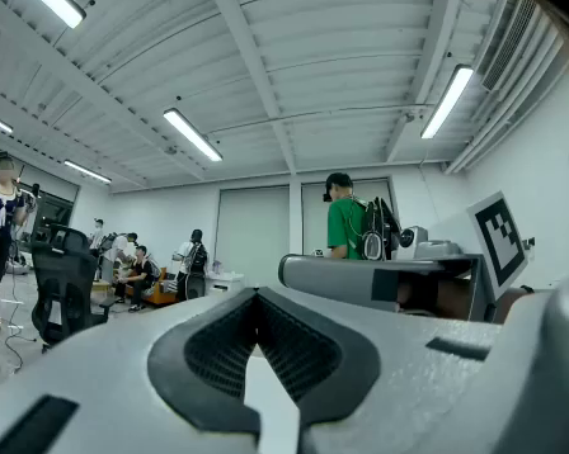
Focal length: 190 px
Input: Which object lies further away from the lens, point (327, 103) or point (428, 168)?
Output: Point (428, 168)
Input: please estimate depth for point (224, 103)
Report lengths in m.
Output: ~2.02m
Input: Point (240, 152) and point (208, 74): which is further from the camera?
Output: Point (240, 152)
Input: How far into the scene is point (255, 283), counting from the camera (m)?
Output: ~3.66m
Input: Depth estimate for point (184, 208), please. Report lengths in m.
Output: ~4.15m
Input: If I drew a straight line from point (184, 208) to point (255, 283), how long would it be (m)?
Output: ~2.40m
